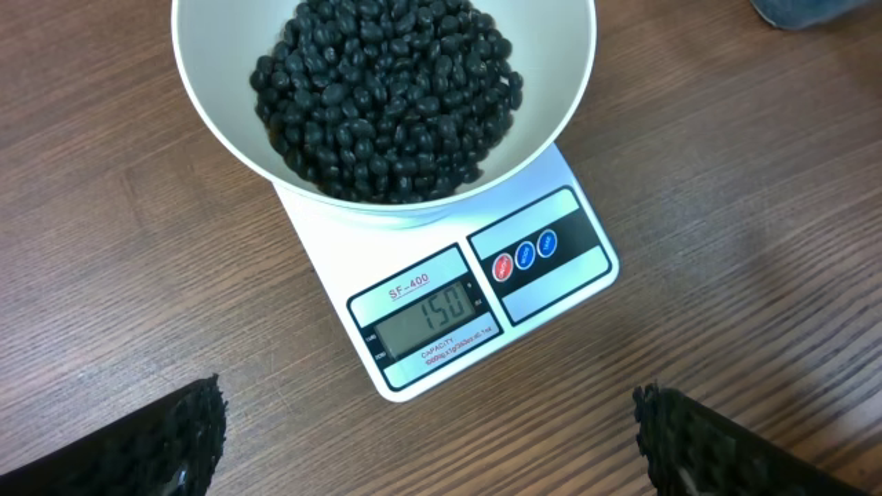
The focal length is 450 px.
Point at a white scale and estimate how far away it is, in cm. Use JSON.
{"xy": [443, 287], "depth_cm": 24.2}
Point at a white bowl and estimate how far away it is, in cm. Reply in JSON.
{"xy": [225, 29], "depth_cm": 20.1}
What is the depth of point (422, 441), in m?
0.246
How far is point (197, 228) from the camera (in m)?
0.259
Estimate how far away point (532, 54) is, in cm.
22.5
